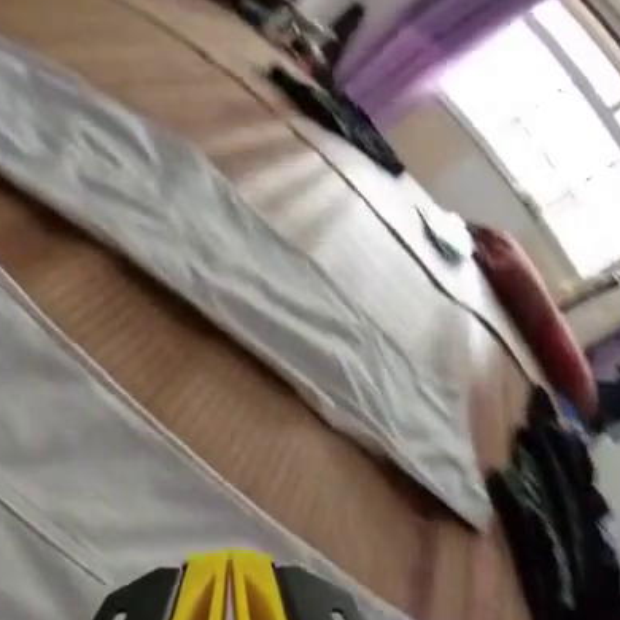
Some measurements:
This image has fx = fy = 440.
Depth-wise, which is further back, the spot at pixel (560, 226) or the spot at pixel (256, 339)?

the spot at pixel (560, 226)

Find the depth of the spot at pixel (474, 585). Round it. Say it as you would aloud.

fifteen inches

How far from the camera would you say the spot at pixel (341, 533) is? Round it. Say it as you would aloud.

thirteen inches

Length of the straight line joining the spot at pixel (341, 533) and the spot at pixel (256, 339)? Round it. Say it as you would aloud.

seven inches

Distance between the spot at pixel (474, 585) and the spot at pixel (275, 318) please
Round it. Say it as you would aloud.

thirteen inches

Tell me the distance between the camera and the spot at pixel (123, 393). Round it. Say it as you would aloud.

eleven inches

